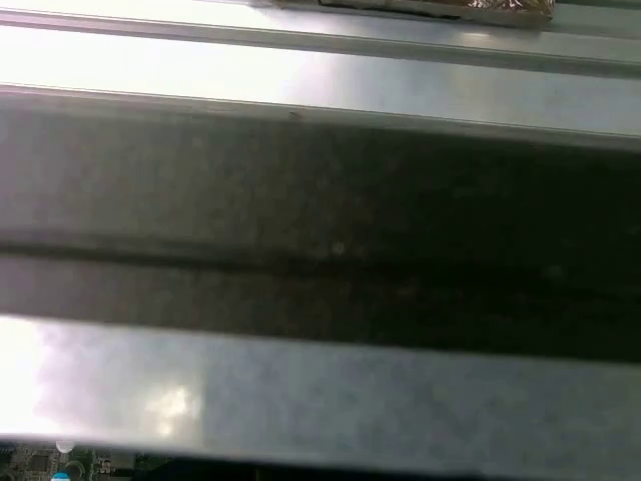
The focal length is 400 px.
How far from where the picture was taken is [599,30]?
21.0 cm

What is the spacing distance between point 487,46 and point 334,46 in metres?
0.081

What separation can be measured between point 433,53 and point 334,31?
0.053m

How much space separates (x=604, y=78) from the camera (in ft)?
0.679

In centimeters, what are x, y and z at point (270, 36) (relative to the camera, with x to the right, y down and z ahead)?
(-2.5, -10.8, 20.6)

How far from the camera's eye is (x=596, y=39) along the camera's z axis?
0.209 metres

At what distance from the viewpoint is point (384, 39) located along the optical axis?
0.206 metres

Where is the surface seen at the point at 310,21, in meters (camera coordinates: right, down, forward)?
(-0.004, -0.117, 0.206)

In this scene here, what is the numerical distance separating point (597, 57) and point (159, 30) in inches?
9.04

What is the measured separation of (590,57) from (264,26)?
171 millimetres

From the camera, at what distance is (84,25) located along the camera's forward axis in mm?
205

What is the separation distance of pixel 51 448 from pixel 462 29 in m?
0.275

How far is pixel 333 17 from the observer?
0.681 ft

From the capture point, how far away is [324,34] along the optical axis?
0.674 ft

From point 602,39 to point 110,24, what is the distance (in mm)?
260

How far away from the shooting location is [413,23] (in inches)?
8.19

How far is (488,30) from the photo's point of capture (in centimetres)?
20.8

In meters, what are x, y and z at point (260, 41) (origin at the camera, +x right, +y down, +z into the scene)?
(-0.030, -0.106, 0.207)
